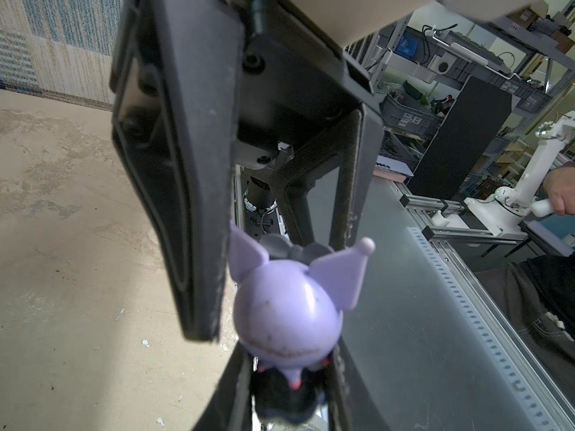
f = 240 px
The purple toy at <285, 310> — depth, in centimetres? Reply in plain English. Along the camera's viewing axis, the purple toy at <285, 310> is 7.0 cm out.
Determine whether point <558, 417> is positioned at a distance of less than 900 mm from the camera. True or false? True
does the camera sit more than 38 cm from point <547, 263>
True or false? True
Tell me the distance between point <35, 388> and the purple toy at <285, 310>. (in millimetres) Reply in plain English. Measured in 3D, the distance from point <35, 388> to the purple toy at <285, 310> is 340 mm.
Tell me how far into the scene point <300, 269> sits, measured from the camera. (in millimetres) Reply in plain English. Point <300, 269> has a depth from the camera of 77 mm.
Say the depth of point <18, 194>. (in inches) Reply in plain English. Relative to the camera, point <18, 194> sits at a depth of 15.1 in.
